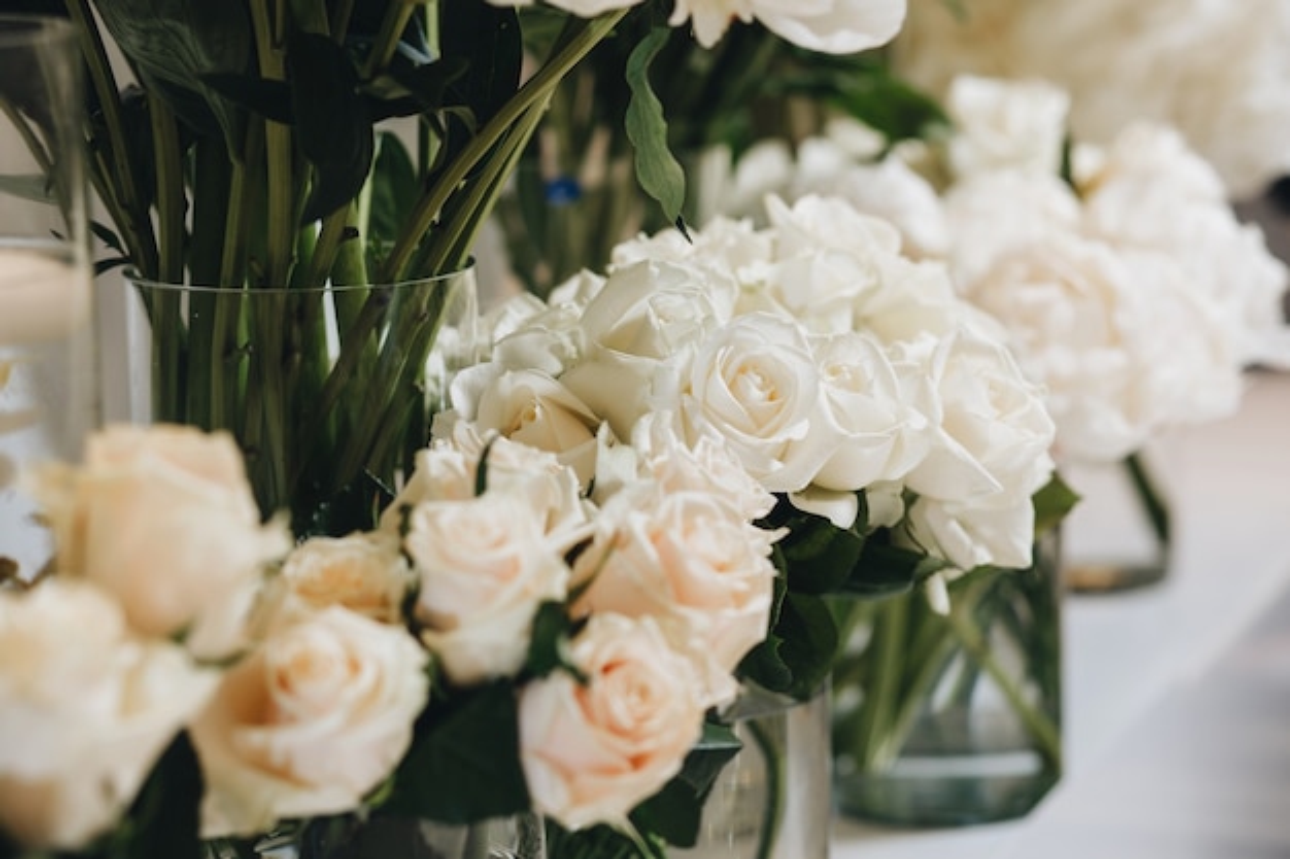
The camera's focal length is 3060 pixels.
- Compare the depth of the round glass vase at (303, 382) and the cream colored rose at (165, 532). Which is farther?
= round glass vase
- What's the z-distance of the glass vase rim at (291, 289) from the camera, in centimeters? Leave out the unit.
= 107.1
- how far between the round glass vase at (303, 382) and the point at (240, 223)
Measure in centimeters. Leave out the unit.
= 6.1
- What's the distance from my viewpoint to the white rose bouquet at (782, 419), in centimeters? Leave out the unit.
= 105.2
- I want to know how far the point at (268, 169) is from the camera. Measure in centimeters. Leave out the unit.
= 105.6
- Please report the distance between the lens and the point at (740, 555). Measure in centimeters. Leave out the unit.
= 95.2
